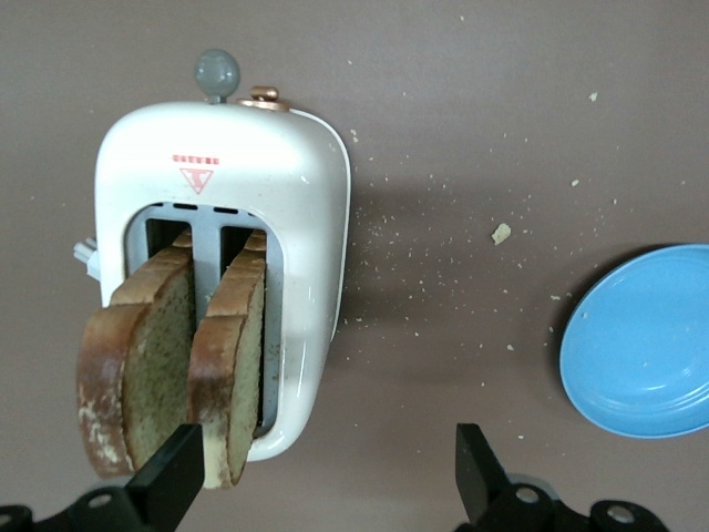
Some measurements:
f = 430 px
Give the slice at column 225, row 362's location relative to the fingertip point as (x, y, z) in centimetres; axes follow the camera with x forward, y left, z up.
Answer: (1.6, 4.6, 2.3)
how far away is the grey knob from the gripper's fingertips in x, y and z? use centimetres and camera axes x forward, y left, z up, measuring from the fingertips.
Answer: (5.8, 6.3, 16.3)
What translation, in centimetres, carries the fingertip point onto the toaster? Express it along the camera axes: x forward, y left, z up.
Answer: (5.4, 6.2, 11.4)
